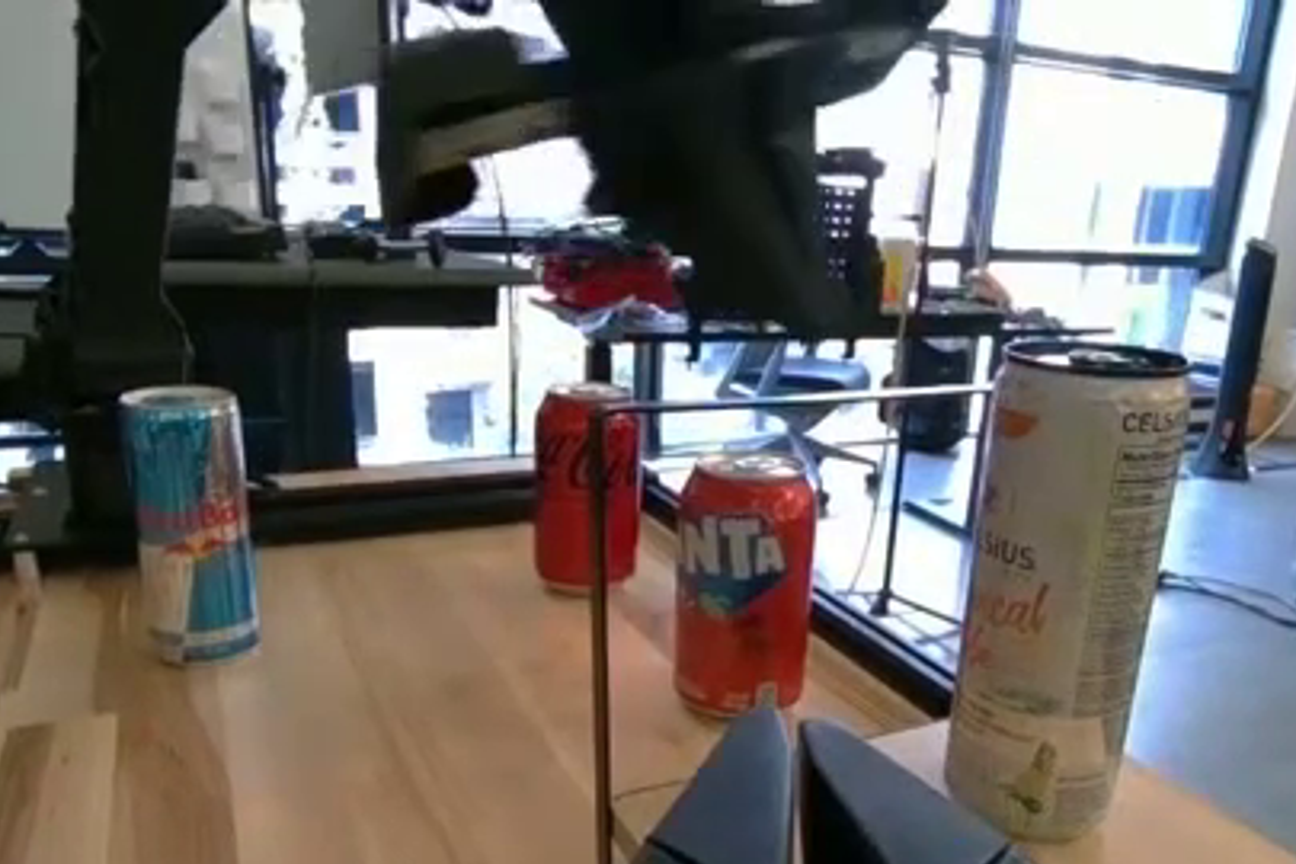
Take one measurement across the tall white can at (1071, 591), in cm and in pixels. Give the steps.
True span ≈ 5.4 cm
Edges: (972, 574), (1149, 605)
Span in pixels = √((1149 - 972)² + (605 - 574)²) = 180 px
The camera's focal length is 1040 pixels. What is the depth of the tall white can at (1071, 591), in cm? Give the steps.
Depth = focal length · true span / span in pixels = 1040 · 5.4 / 180 = 31.2 cm
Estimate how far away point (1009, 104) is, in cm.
439.4
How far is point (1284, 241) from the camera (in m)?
4.783
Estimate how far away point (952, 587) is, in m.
3.214
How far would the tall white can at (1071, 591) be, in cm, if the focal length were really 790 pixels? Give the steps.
Depth = focal length · true span / span in pixels = 790 · 5.4 / 180 = 23.7 cm
